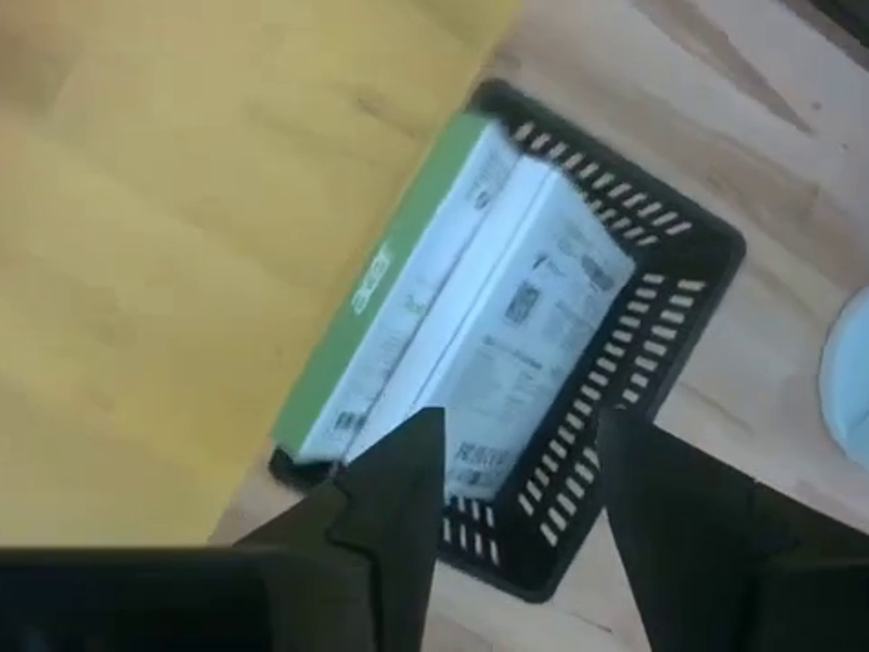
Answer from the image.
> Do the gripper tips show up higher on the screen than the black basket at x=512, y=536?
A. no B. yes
B
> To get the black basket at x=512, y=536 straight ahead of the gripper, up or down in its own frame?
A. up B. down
B
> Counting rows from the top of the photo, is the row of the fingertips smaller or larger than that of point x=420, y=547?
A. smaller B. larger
A
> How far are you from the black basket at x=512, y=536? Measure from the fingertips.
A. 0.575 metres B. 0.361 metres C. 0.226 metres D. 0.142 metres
D
